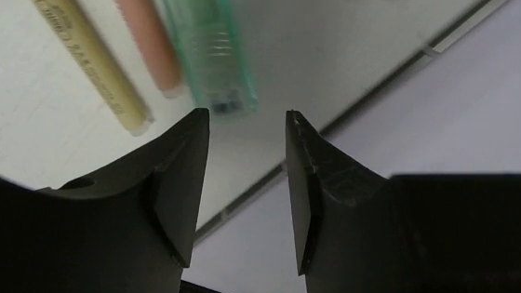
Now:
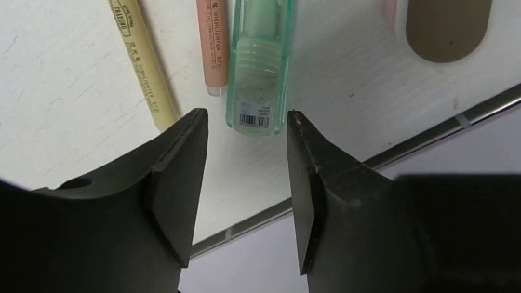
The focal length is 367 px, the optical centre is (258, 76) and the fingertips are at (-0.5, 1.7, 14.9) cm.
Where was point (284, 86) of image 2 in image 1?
[243, 63]
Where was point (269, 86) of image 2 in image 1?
[228, 69]
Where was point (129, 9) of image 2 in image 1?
[63, 9]
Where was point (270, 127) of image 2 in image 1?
[245, 109]
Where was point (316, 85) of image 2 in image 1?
[278, 49]
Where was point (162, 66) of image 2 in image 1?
[116, 64]
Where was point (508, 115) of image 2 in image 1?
[475, 34]
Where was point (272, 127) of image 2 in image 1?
[247, 108]
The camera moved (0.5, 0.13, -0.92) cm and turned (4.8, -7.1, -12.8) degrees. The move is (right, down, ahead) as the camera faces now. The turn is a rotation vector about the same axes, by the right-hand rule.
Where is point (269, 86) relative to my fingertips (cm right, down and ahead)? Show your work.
Match in image 1: (228, 69)
Lens distortion: too large to triangulate
Depth by eye ≈ 15.7 cm
Right of the camera = (x - centre x) · depth / focal length = (269 - 258) · 15.7 / 367 = 0.5 cm
Down from the camera = (y - centre y) · depth / focal length = (86 - 76) · 15.7 / 367 = 0.4 cm
Offset = (right, down, depth) - fingertips = (0.5, 0.4, 15.7) - (-0.5, 1.7, 14.9) = (1.0, -1.3, 0.8) cm
Would the fingertips close on that exact spot? maybe
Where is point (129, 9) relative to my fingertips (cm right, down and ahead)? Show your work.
Match in image 1: (63, 9)
Lens distortion: small
Corrected for the turn = (63, 9) rotated by (-4.8, 7.1, 12.8) degrees = (135, 9)
Parallax in x = 135 - 129 = 6 px, too small to triangulate
Depth by eye ≈ 15.1 cm
Right of the camera = (x - centre x) · depth / focal length = (129 - 258) · 15.1 / 367 = -5.3 cm
Down from the camera = (y - centre y) · depth / focal length = (9 - 76) · 15.1 / 367 = -2.8 cm
Offset = (right, down, depth) - fingertips = (-5.3, -2.8, 15.1) - (-0.5, 1.7, 14.9) = (-4.8, -4.5, 0.2) cm
Would the fingertips close on that exact spot? no
